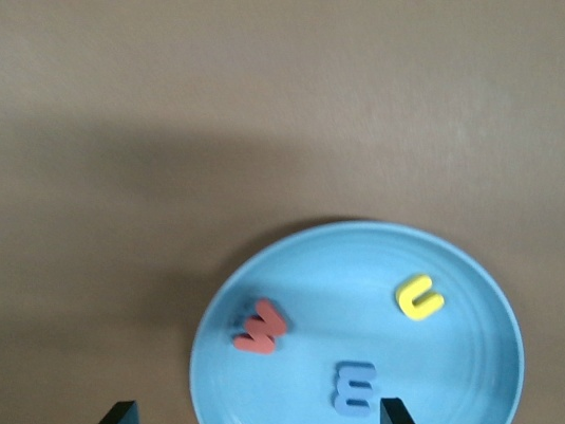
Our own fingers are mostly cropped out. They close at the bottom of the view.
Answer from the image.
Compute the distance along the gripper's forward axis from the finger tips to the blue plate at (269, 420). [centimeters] 10.0 centimeters from the fingertips.
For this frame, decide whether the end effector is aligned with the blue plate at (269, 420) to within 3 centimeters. Nope
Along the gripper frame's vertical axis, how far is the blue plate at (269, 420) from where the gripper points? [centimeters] Move 6.2 centimeters down.
